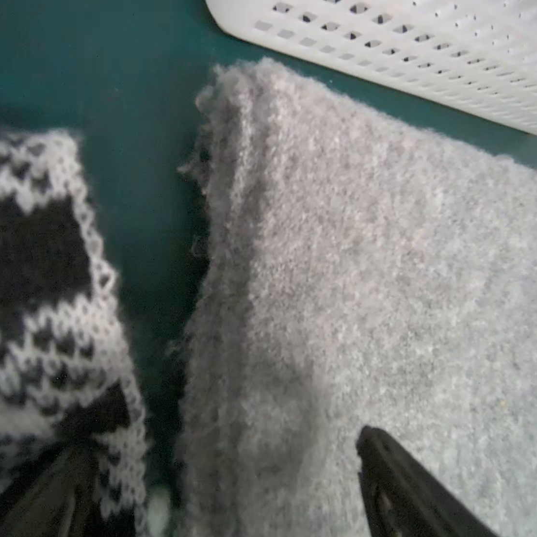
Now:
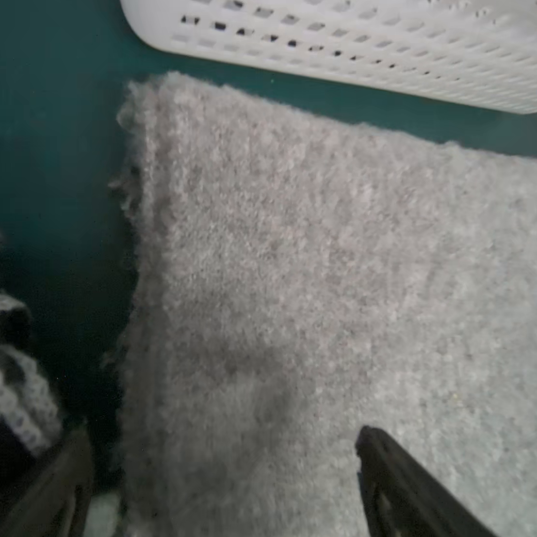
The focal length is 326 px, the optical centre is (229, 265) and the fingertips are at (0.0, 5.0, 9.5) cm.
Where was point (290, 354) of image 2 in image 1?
[358, 353]
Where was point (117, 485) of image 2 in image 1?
[176, 478]
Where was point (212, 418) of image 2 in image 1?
[289, 412]
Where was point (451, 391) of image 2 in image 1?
[499, 398]
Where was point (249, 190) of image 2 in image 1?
[338, 183]
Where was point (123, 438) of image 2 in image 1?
[184, 429]
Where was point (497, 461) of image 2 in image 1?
[535, 469]
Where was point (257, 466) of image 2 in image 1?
[326, 463]
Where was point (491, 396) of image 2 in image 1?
[532, 405]
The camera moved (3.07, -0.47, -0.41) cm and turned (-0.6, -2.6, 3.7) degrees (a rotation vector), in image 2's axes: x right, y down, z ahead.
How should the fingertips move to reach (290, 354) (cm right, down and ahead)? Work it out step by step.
In image 1: (358, 353)
Lens distortion: small
With the camera's turn undone = (358, 353) rotated by (0.6, 2.6, -3.7) degrees = (380, 342)
Shift in x = 380 - 290 = 90 px
Pixels from centre = 380 - 229 = 151 px
Depth = (focal length * move right - pixels from centre * move ahead) / shift = (326 * 3.07 - 151 * (-0.41)) / 90 = (1000.82 - (-61.91)) / 90 = 1062.73 / 90 = 11.8 cm
Right of the camera ~ 2.2 cm
Down from the camera ~ 3.0 cm
From the fingertips = (right, down, depth) - fingertips = (2.2, 3.0, 11.8) - (0.0, 5.0, 9.5) = (2.2, -2.0, 2.3) cm
Between the fingers? no
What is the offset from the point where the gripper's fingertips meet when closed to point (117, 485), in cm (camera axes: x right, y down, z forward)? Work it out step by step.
In image 1: (176, 478)
Lens distortion: small
With the camera's turn undone = (176, 478) rotated by (0.6, 2.6, -3.7) degrees = (205, 475)
Shift in x = 205 - 117 = 88 px
Pixels from centre = 205 - 229 = -24 px
Depth = (focal length * move right - pixels from centre * move ahead) / shift = (326 * 3.07 - (-24) * (-0.41)) / 88 = (1000.82 - 9.84) / 88 = 990.98 / 88 = 11.3 cm
Right of the camera ~ -3.8 cm
Down from the camera ~ 7.2 cm
From the fingertips = (right, down, depth) - fingertips = (-3.8, 7.2, 11.3) - (0.0, 5.0, 9.5) = (-3.8, 2.2, 1.8) cm
Between the fingers? no
